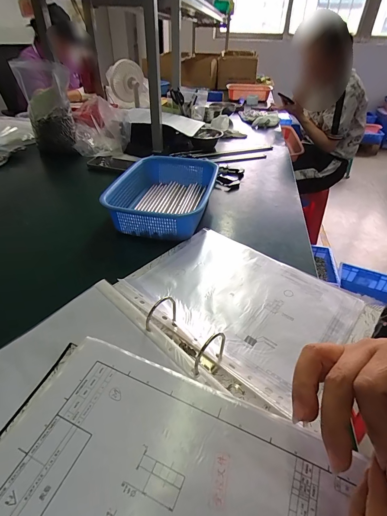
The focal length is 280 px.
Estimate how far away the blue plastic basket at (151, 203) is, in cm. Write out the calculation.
Edge pixels: (99, 198), (209, 198)
Real span ~ 24.8 cm
Apparent span = 209 - 99 = 110 px
Distance = focal length * real span / apparent span = 280 * 24.8 / 110 = 63.1 cm
